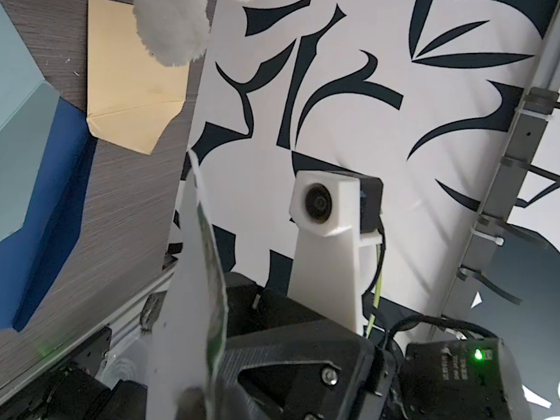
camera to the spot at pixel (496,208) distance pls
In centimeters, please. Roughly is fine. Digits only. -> 63
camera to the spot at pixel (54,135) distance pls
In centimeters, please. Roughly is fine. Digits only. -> 38
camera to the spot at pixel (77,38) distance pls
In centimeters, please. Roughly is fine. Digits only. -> 37
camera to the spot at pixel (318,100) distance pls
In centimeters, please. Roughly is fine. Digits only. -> 68
